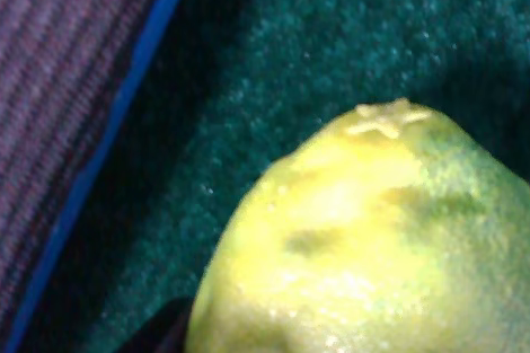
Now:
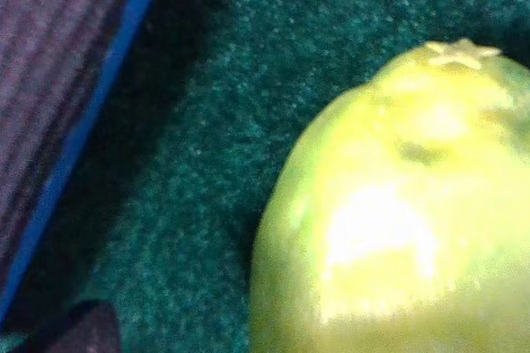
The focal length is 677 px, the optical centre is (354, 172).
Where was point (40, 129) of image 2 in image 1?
[46, 176]
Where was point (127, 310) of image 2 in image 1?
out of view
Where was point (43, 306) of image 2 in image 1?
[50, 351]
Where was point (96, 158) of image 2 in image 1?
[104, 199]
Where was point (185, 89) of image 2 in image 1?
[197, 127]
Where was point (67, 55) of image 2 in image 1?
[74, 101]
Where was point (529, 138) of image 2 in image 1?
moved
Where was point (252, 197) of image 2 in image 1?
hidden
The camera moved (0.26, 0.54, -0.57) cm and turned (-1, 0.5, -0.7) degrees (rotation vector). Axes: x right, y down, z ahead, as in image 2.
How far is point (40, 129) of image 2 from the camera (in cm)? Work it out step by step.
Same point in image 1: (46, 176)
Lens distortion: small
Corrected for the turn = (46, 176) rotated by (1, -0.5, 0.7) degrees = (39, 160)
Parallax in y = 160 − 129 = 31 px
Pixels from centre = 160 − 172 = -12 px
Depth = (focal length × move down − pixels from centre × move ahead) ÷ parallax = (677 × 0.54 − (-12) × (-0.57)) ÷ 31 = (365.58 − 6.84) ÷ 31 = 358.74 ÷ 31 = 11.6 cm
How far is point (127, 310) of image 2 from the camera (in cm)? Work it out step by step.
Same point in image 1: out of view, so can't triangulate
Depth ≈ 15.6 cm
